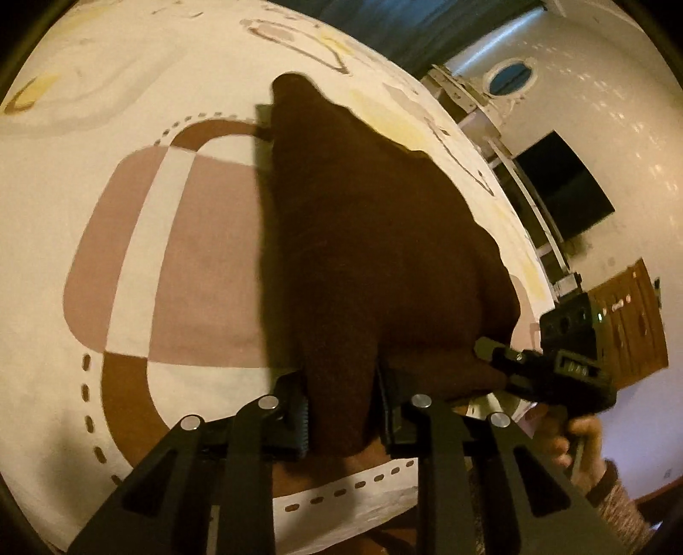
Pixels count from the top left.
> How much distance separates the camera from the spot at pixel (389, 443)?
Roughly 6.4 cm
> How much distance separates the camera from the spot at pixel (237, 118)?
Roughly 15.5 cm
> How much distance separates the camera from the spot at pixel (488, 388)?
Roughly 15.7 cm
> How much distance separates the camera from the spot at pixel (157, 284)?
Roughly 8.6 cm
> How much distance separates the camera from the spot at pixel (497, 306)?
Roughly 17.3 cm
